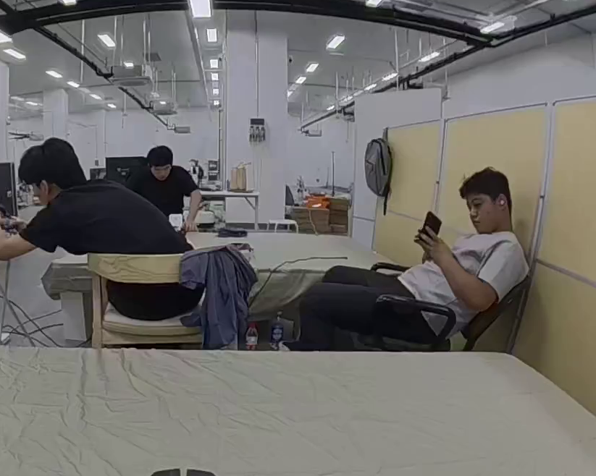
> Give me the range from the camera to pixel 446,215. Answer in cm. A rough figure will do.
243
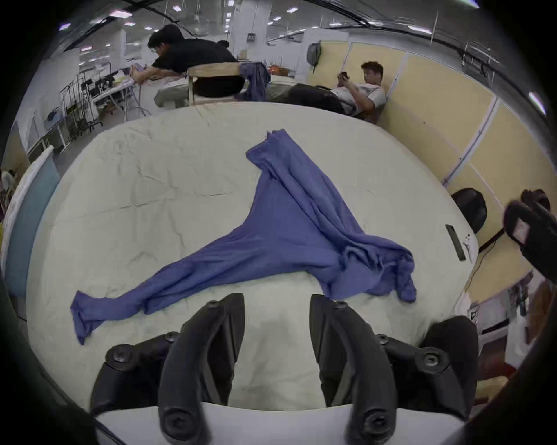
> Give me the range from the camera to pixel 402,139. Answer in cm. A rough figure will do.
112
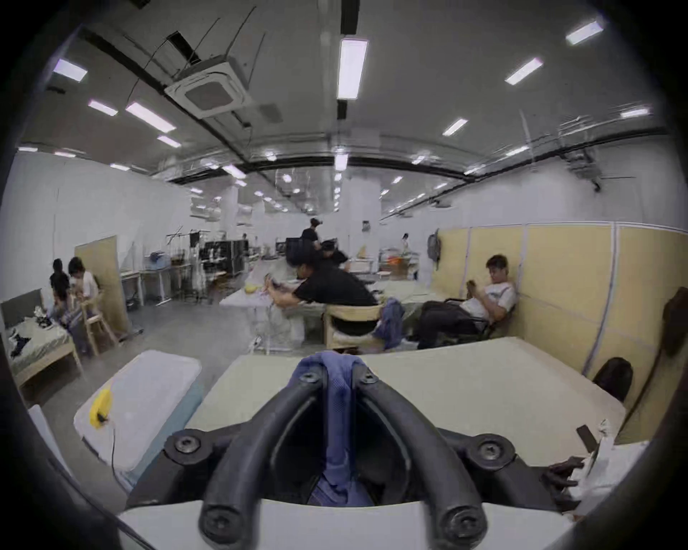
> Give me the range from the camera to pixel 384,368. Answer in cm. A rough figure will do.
100
